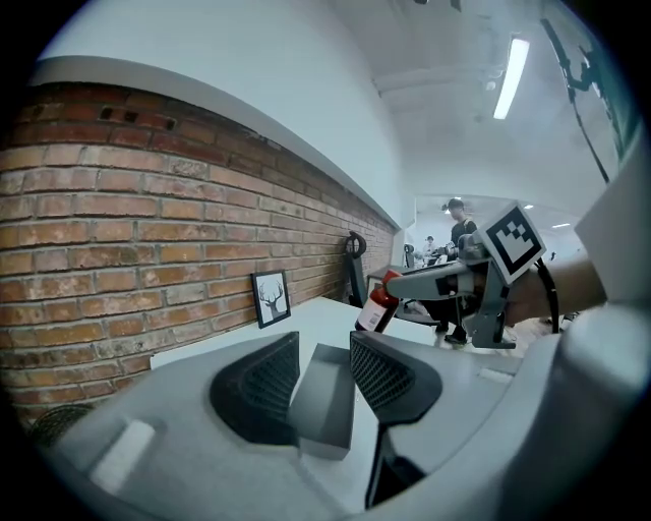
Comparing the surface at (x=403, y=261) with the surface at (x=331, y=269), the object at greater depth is the surface at (x=403, y=261).
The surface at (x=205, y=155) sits 32.8 cm from the camera.
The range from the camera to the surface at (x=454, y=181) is 213.0 cm.
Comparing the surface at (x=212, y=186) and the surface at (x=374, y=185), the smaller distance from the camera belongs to the surface at (x=212, y=186).
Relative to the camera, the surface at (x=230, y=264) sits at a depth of 45.1 cm.
